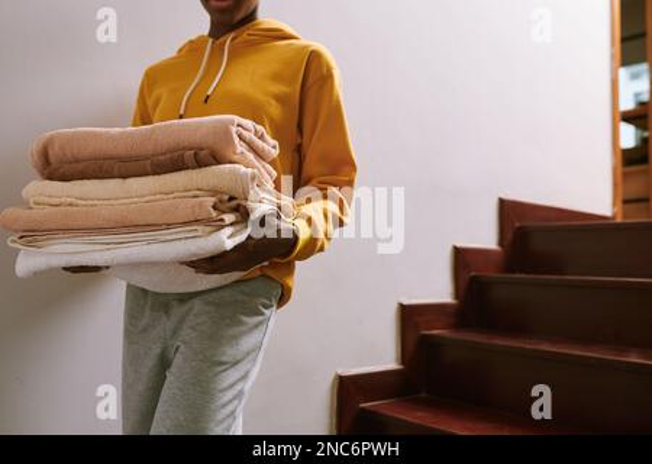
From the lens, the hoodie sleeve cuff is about 1.83 m away.
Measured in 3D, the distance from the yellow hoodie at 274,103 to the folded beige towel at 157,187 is 0.39 m.
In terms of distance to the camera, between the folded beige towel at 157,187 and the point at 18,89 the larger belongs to the point at 18,89.
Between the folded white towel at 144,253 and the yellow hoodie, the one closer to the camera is the folded white towel.
